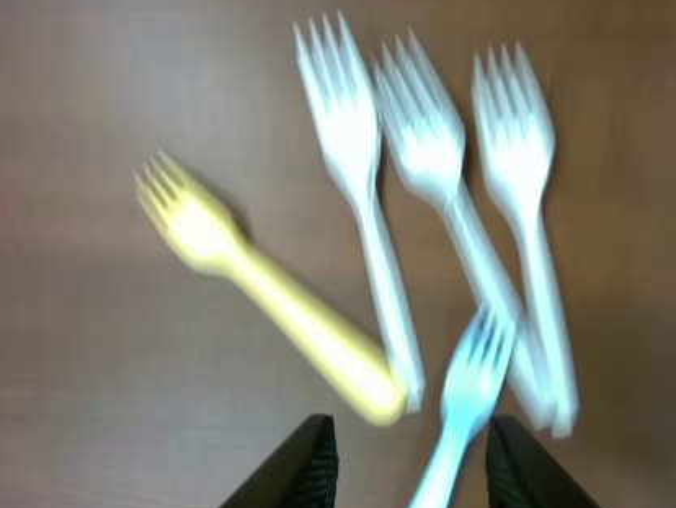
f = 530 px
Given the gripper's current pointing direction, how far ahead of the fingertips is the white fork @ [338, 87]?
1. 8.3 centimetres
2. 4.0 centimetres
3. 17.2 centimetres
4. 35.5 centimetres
3
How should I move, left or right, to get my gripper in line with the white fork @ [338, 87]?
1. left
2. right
1
